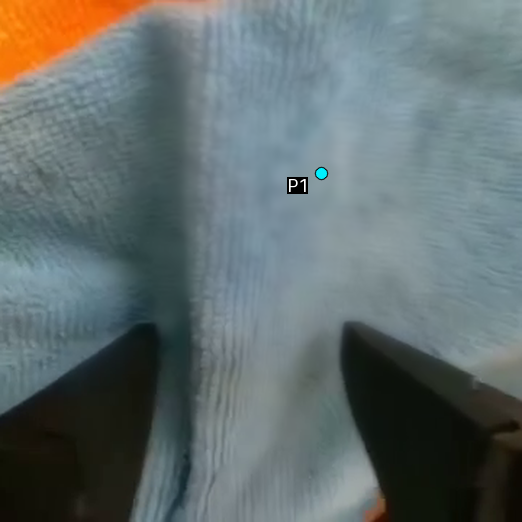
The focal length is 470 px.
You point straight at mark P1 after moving 0.5 in right and 1.5 in up.
